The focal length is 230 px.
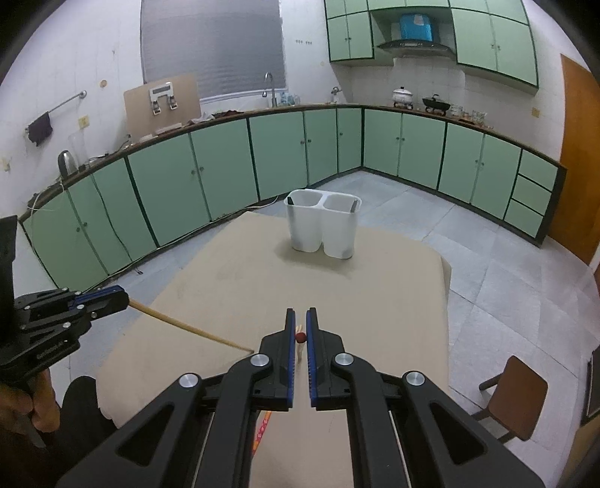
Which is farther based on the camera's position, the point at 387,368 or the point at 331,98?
the point at 331,98

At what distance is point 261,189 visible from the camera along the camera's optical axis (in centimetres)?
179.0

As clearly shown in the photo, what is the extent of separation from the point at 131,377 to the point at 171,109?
164.2 centimetres

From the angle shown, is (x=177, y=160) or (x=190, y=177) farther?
(x=190, y=177)

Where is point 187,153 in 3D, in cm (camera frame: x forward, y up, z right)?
(126.9, 66.5, -73.3)

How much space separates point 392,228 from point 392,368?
136.6 centimetres

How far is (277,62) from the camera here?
5.734 feet

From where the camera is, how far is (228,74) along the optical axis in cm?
155.2

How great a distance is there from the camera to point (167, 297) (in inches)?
17.23

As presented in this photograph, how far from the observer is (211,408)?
0.197 feet

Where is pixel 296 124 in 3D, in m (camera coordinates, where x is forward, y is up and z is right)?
(1.662, 1.065, -0.029)

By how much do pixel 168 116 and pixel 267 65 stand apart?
1227mm

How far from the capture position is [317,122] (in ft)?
5.872

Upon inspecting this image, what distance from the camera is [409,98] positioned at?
1802 millimetres

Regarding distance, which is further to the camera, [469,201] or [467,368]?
[469,201]

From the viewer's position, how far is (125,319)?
98.9cm

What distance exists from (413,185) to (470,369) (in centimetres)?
193.0

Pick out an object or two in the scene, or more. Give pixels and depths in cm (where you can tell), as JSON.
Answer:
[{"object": "white two-compartment holder", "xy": [323, 225], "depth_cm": 46.3}, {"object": "brown chair", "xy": [518, 398]}, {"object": "red patterned chopstick", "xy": [263, 428], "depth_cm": 23.8}, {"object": "red-topped chopstick", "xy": [300, 339]}]
